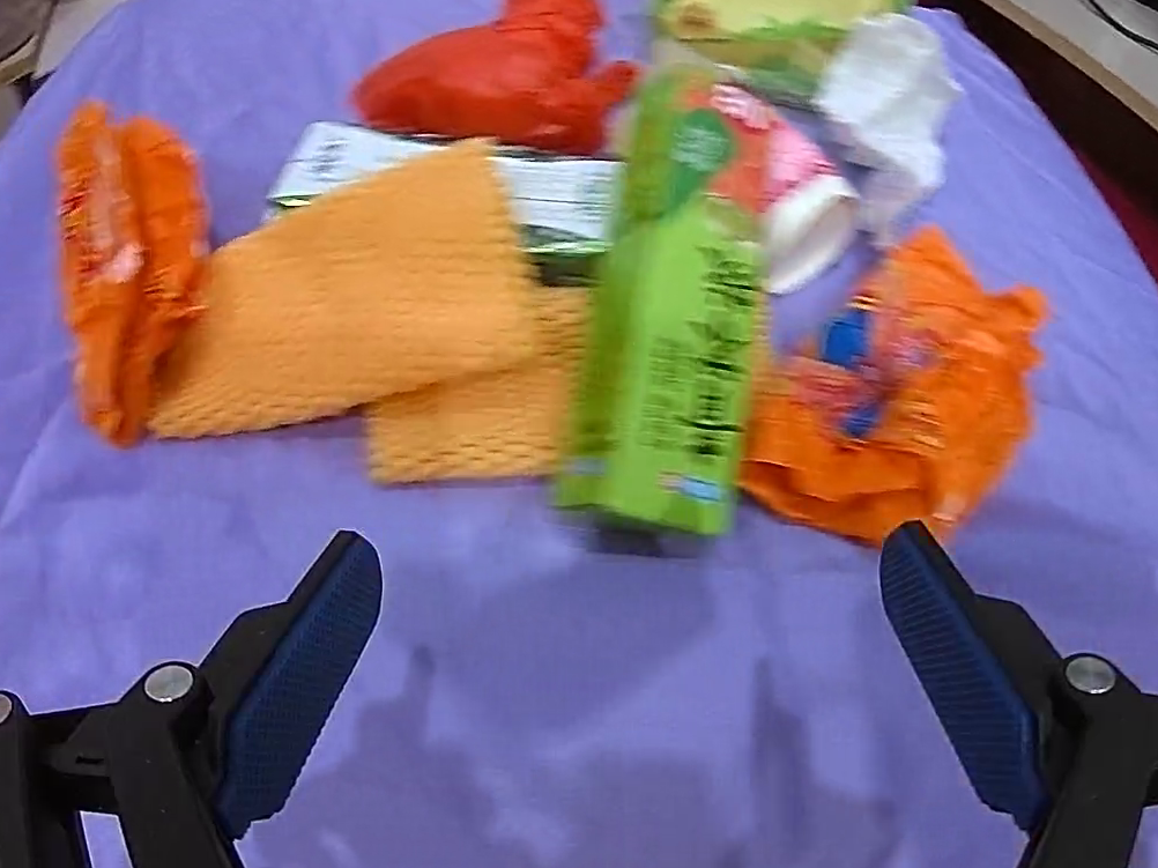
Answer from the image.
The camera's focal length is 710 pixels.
To bring the green carton at (677,317) over to the purple cloth at (613,817), does the robot need to move it down or up in the image? down
Looking at the picture, would you say the green carton at (677,317) is left or right of the knotted orange plastic bag at (941,405)? left
Horizontal direction for moving the purple cloth at (613,817) to the knotted orange plastic bag at (941,405)? (left/right) right
Is the green carton at (677,317) over 100 mm wide? Return a boolean. False
